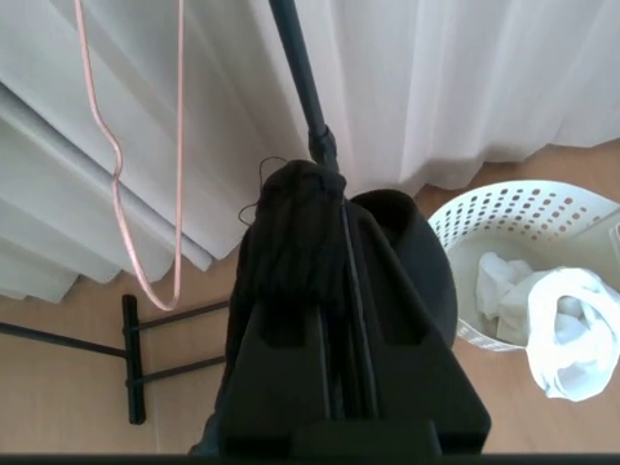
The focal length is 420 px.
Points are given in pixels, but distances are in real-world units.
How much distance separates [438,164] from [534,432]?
2.412 ft

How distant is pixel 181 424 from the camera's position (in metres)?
1.21

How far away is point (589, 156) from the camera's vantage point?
132.3 cm

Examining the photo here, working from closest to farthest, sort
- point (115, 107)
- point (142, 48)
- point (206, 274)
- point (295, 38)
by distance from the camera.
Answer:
point (295, 38) < point (142, 48) < point (115, 107) < point (206, 274)

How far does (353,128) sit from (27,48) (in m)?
0.66

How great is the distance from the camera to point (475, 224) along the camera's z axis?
1.15 metres

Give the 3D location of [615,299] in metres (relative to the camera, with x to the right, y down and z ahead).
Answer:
(0.580, 0.126, 0.816)

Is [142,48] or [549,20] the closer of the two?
[142,48]

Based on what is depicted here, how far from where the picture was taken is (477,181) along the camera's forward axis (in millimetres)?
1339

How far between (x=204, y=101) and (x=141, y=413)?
3.161 feet

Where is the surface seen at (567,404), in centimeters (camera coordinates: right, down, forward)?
(65.3, 43.8, 108.5)

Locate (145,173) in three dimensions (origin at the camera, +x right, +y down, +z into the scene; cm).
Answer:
(-34.9, -12.5, 88.0)

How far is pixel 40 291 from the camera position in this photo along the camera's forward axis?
1.32 metres

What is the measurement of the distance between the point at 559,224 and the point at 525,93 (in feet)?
1.09

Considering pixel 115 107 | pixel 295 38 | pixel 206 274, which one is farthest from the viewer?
pixel 206 274

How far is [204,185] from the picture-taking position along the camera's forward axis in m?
1.03

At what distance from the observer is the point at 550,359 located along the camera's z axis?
0.84 metres

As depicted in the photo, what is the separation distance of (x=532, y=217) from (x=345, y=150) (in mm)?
509

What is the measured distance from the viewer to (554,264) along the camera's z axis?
3.667 feet

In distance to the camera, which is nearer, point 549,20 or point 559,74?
point 549,20

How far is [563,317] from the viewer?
0.88 metres

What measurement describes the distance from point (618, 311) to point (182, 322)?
112.8 cm

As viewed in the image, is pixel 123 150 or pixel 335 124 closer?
pixel 123 150
